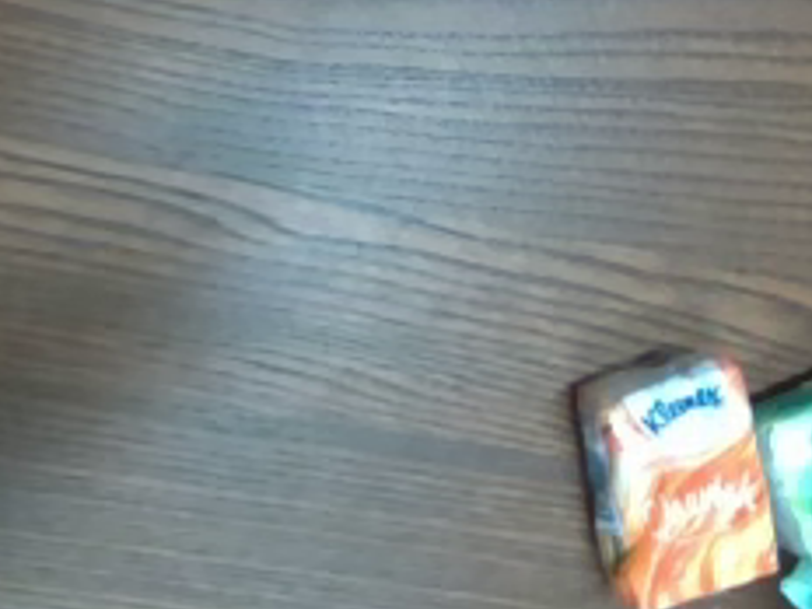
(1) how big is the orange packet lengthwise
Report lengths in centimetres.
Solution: That's around 7.8 cm.
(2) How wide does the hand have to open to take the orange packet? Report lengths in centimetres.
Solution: It measures about 5.5 cm.
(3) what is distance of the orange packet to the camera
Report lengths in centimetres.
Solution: That's 36.1 cm.
